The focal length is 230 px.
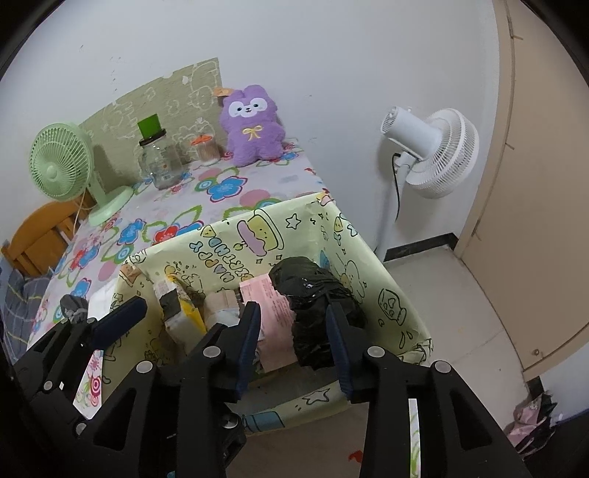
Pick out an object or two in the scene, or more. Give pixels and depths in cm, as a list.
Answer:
- yellow cartoon-print fabric bin (390, 294): 12.3 cm
- white floor fan (431, 151): 47.9 cm

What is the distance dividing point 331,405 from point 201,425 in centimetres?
7.4

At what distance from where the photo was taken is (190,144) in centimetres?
55.2

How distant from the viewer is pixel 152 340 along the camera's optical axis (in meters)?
0.155

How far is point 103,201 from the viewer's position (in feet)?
1.532

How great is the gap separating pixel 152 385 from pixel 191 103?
649 millimetres

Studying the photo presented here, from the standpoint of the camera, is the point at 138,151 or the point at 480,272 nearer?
the point at 138,151

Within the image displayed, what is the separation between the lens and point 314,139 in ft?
2.031

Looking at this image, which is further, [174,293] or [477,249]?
[477,249]

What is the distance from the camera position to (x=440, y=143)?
17.76 inches

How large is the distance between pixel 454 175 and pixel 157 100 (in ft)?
2.599

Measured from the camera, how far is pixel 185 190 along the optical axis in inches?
17.90

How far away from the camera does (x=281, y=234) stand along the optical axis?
199 millimetres

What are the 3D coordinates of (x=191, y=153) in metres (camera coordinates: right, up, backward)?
(-0.296, 0.287, -0.571)

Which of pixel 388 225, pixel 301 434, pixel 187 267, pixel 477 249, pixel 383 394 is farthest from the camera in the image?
pixel 477 249

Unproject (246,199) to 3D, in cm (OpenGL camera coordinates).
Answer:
(-8.1, 9.2, -38.3)

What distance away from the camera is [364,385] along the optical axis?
0.062 meters

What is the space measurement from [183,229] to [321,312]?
0.299 metres
